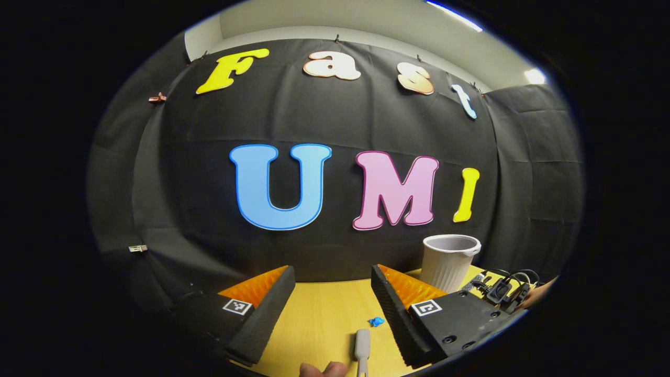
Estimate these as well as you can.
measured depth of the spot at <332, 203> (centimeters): 53.4
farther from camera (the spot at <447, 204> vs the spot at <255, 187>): spot at <447, 204>
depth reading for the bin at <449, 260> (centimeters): 40.7
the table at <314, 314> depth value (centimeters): 40.7
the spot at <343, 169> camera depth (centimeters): 52.4
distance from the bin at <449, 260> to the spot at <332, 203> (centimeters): 45.1
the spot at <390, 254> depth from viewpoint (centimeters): 59.9
